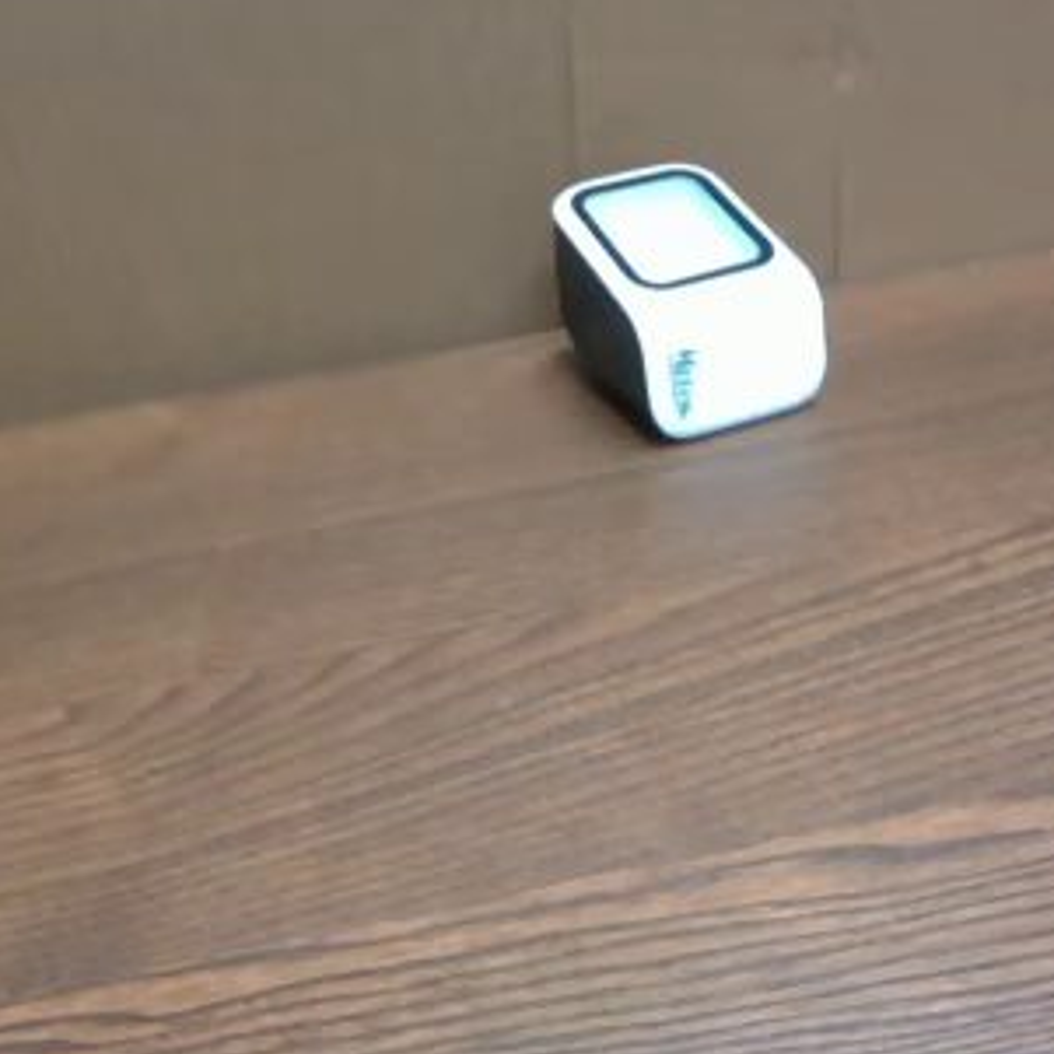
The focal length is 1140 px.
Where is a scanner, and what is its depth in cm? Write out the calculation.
Location: (691, 302)
Edge pixels: (567, 328), (808, 268)
Apparent span = √((808 - 567)² + (328 - 268)²) = 248 px
Physical span ≈ 11.4 cm
Distance = focal length · physical span / apparent span = 1140 · 11.4 / 248 = 52.4 cm
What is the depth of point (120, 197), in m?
0.58
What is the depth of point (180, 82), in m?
0.56
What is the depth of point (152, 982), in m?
0.29
